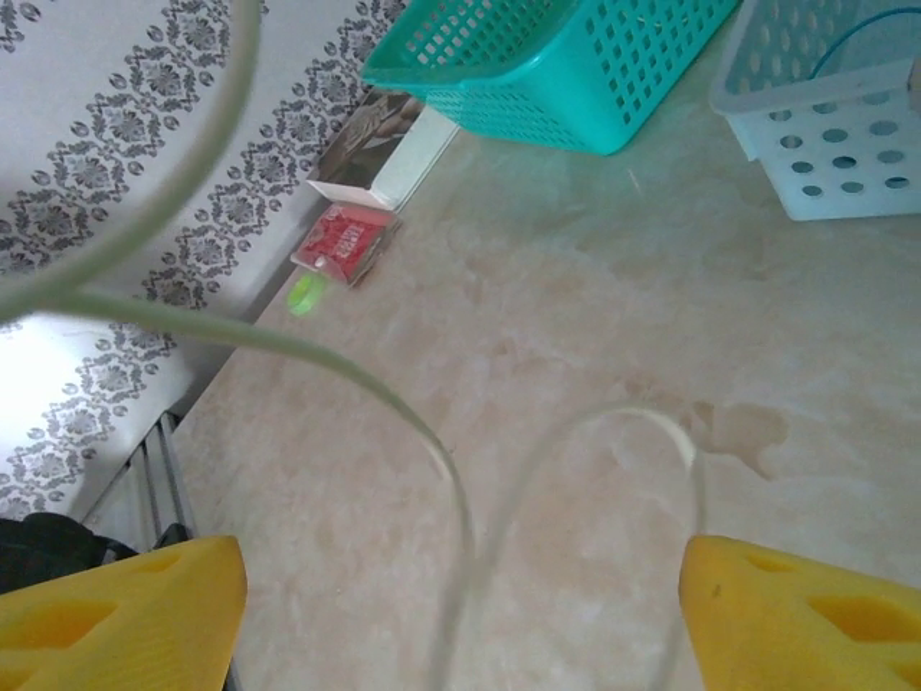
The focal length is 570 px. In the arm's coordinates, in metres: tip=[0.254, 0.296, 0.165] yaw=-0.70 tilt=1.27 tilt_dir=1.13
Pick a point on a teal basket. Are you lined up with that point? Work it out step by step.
Teal basket: pixel (551, 72)
Spot straight below the gripper: below the picture
Offset right in the picture ≈ 0.018 m
Offset up in the picture ≈ 0.271 m
Picture right, in the arm's axes = (cos(yaw), sin(yaw)) = (cos(-0.70), sin(-0.70)) = (0.765, -0.644)
Picture up, in the arm's axes = (-sin(yaw), cos(yaw)) = (0.644, 0.765)
Move = offset right × picture right + offset up × picture up = 0.018 × (0.765, -0.644) + 0.271 × (0.644, 0.765) = (0.188, 0.196) m
New position = tip + move = (0.254, 0.296) + (0.188, 0.196) = (0.442, 0.492) m
Distance to move = √(0.188² + 0.196²) = 0.272 m
Lined up (within 0.02 m)? 0.272 ≥ 0.02, so no
